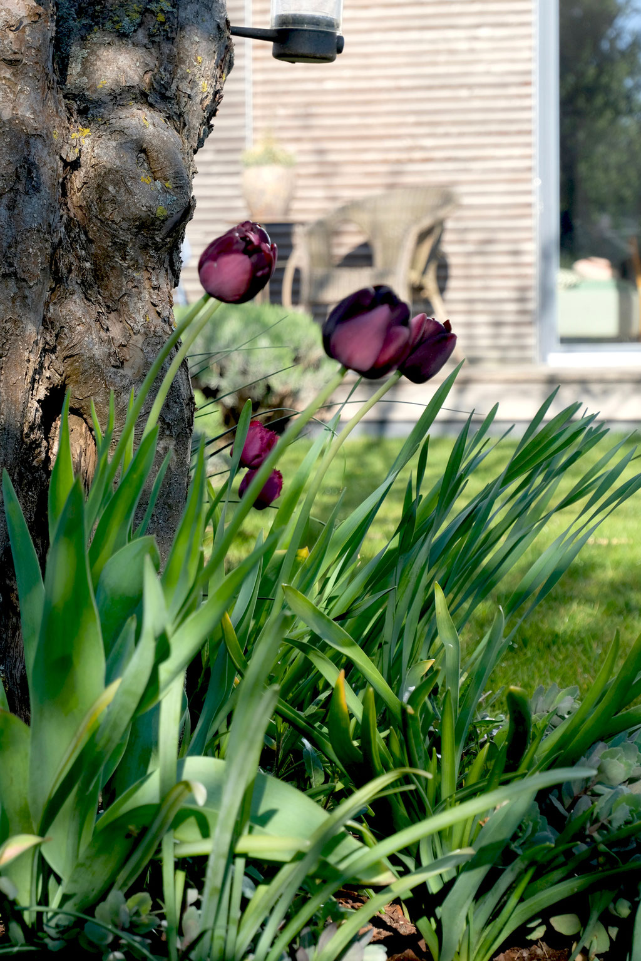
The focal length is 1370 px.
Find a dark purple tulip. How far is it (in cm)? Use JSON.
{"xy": [368, 331], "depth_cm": 95.5}
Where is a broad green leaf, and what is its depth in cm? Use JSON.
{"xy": [64, 652], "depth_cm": 94.2}
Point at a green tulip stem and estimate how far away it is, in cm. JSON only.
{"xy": [267, 471], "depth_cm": 92.3}
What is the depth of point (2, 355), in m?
1.114
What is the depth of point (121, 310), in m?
1.195
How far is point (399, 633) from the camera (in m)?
1.091
